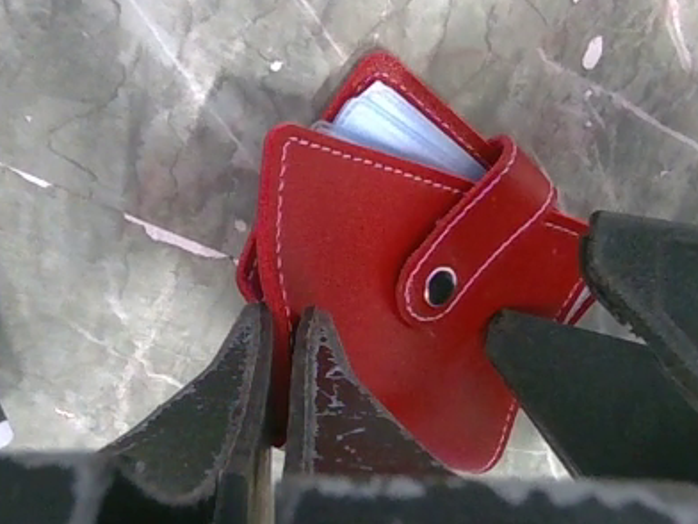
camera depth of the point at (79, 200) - 156 millimetres
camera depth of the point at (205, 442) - 82 millimetres
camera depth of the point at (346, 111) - 164 millimetres
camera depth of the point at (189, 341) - 180 millimetres
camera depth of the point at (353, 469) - 76 millimetres
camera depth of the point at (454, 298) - 182 millimetres
